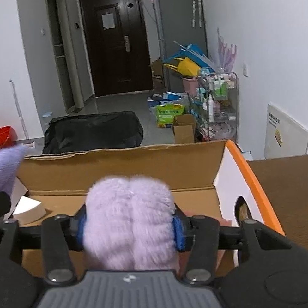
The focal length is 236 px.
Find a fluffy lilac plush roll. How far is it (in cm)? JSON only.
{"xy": [130, 223], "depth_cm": 10.0}
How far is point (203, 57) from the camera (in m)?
1.900
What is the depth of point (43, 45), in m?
2.623
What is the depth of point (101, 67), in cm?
434.1
